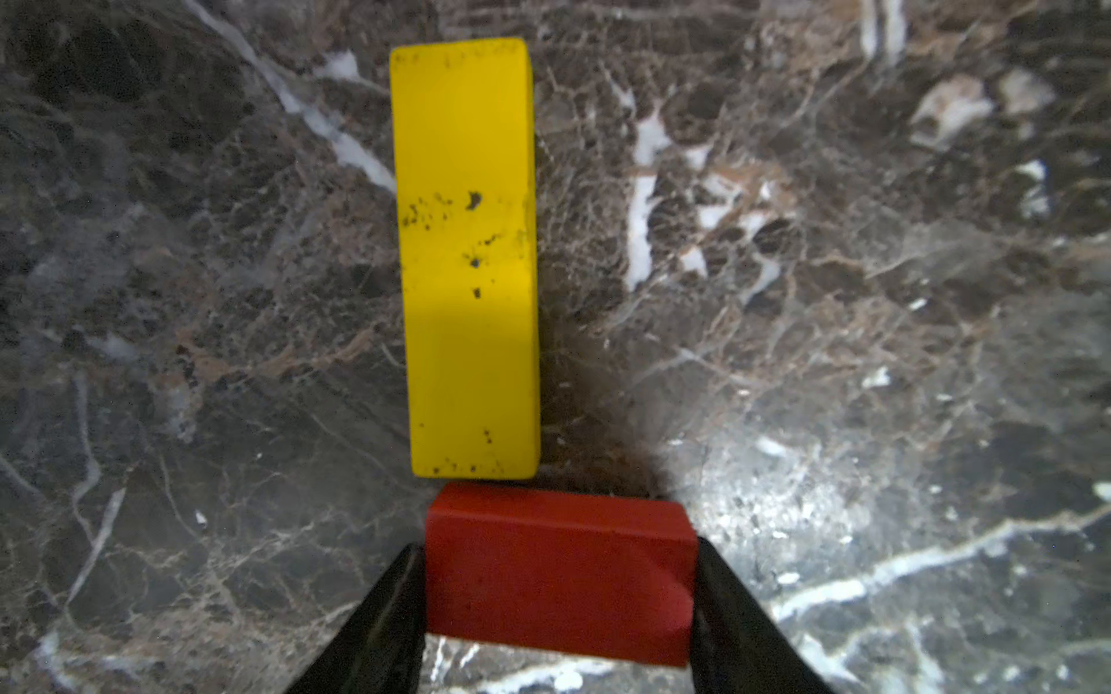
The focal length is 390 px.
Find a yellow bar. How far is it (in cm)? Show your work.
Location: (460, 88)
Endpoints: (401, 261), (535, 258)
Apparent size = sqrt((535 - 401)^2 + (261 - 258)^2) = 134 px
Physical size: about 3.0 cm
Distance = focal length * physical size / apparent size = 390 * 3.0 / 134 = 8.7 cm
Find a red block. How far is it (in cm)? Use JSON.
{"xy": [553, 569], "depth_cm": 8.5}
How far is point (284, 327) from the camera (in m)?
0.11
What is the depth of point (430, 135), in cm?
8.4
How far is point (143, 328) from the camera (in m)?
0.11
